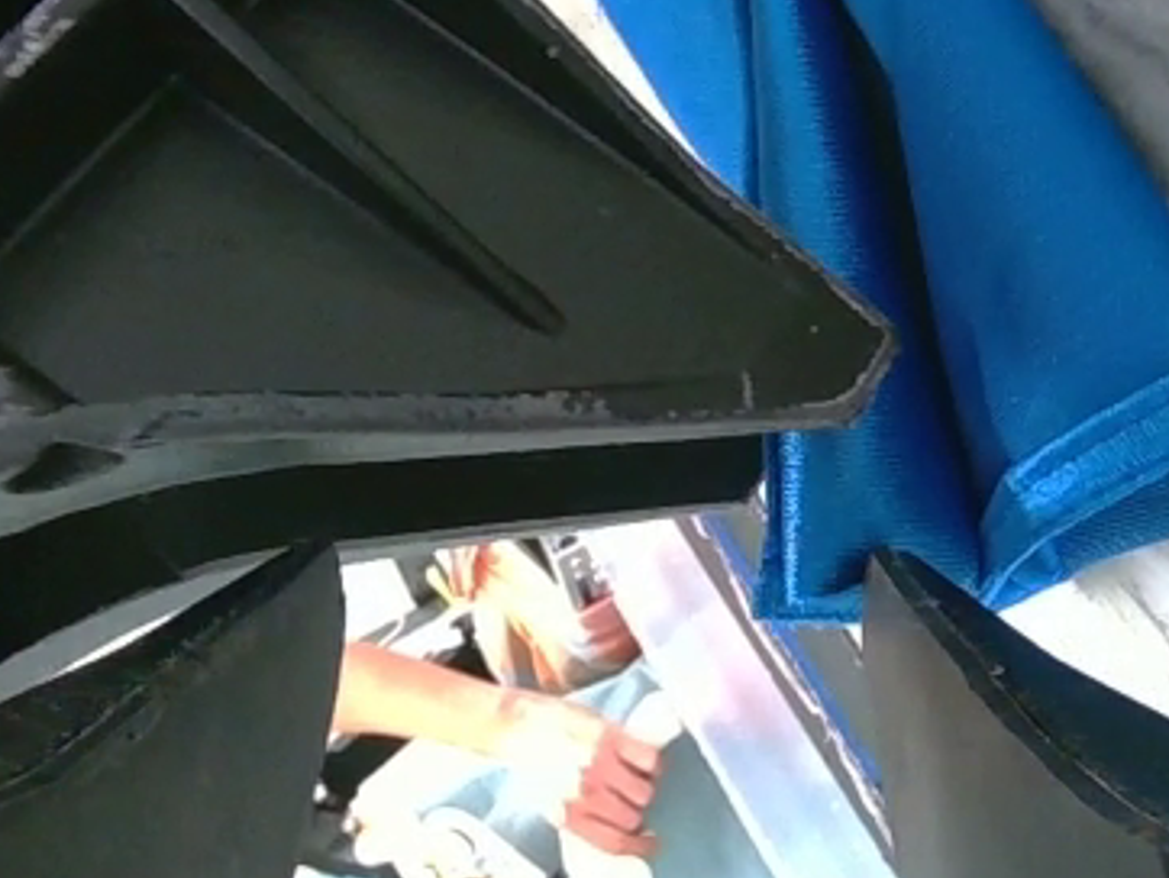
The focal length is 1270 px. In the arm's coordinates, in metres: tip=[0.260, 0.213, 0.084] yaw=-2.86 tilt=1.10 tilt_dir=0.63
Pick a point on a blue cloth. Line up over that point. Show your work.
Blue cloth: pixel (1086, 405)
Spot straight below the gripper: (973, 385)
Gap right in the picture ≈ 0.012 m
Gap up in the picture ≈ 0.016 m
Picture right, in the arm's axes = (cos(yaw), sin(yaw)) = (cos(-2.86), sin(-2.86)) = (-0.961, -0.278)
Picture up, in the arm's axes = (-sin(yaw), cos(yaw)) = (0.278, -0.961)
Move = gap right × picture right + gap up × picture up = 0.012 × (-0.961, -0.278) + 0.016 × (0.278, -0.961) = (-0.007, -0.019) m
Goal = tip + move = (0.260, 0.213) + (-0.007, -0.019) = (0.253, 0.194) m
Length of the move = √((-0.007)² + (-0.019)²) = 0.02025 m
Already lined up (within 0.02 m)? 0.02025 ≥ 0.02, so no
